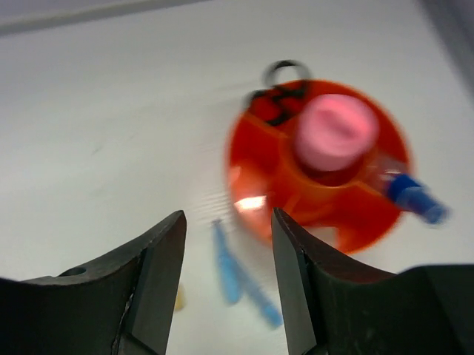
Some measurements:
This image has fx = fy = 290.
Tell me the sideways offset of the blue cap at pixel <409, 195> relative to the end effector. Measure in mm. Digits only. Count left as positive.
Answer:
-117
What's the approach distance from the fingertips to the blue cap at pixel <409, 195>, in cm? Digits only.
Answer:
3.2
